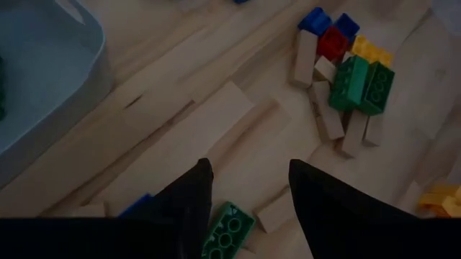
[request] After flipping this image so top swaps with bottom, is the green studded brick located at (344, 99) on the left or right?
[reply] right
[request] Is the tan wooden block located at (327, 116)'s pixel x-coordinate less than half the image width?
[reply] no
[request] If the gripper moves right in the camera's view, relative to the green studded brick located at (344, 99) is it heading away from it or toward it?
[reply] toward it
